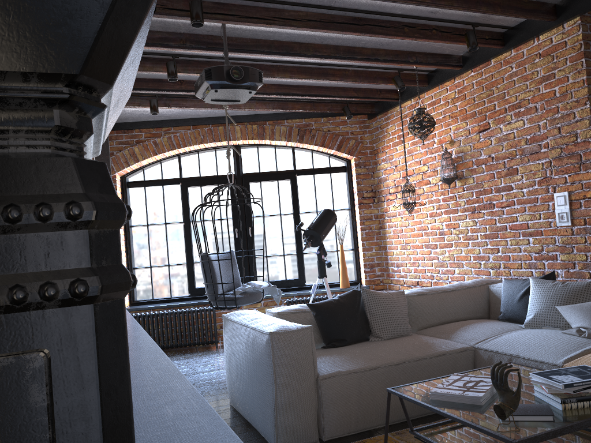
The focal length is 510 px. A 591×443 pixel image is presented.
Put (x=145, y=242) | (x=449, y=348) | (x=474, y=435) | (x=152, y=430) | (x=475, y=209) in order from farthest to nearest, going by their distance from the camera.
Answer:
(x=145, y=242), (x=475, y=209), (x=449, y=348), (x=474, y=435), (x=152, y=430)

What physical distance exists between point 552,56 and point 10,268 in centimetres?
445

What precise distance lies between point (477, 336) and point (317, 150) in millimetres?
3662

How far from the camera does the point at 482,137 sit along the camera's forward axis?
464 centimetres

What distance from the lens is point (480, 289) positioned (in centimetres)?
423

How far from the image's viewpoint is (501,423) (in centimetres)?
184

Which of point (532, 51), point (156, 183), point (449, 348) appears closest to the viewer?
point (449, 348)

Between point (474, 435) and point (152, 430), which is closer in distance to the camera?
point (152, 430)

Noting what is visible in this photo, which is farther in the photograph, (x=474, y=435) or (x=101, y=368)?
(x=474, y=435)

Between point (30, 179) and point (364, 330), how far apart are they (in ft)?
11.4

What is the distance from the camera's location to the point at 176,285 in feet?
140

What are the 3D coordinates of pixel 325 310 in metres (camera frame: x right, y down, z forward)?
(0.20, 0.58, 3.50)

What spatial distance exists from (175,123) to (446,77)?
315 cm

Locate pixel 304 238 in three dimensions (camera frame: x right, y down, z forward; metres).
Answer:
(0.09, 0.14, 5.25)

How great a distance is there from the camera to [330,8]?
3.56 m

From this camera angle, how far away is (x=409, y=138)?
5.66 metres

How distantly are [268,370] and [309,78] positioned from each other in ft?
9.51

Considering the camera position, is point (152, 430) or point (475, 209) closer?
point (152, 430)

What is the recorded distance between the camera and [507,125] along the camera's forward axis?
172 inches

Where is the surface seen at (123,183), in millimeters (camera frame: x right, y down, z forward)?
(-2118, -507, 6315)

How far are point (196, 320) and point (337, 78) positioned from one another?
309 centimetres

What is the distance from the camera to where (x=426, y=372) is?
310cm

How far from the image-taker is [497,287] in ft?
13.6
